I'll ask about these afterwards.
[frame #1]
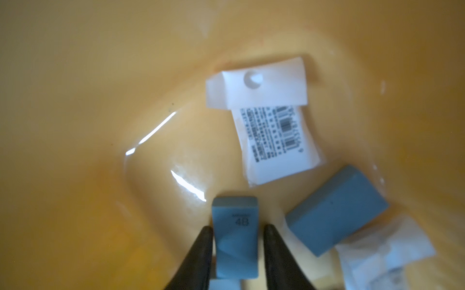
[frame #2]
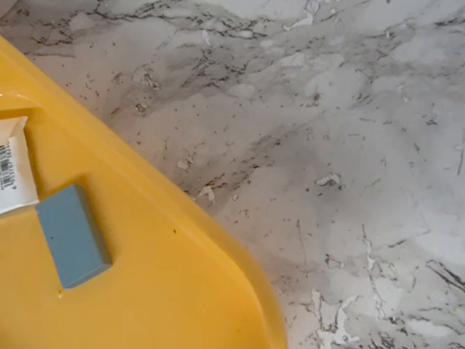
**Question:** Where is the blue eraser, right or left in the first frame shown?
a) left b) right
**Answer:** b

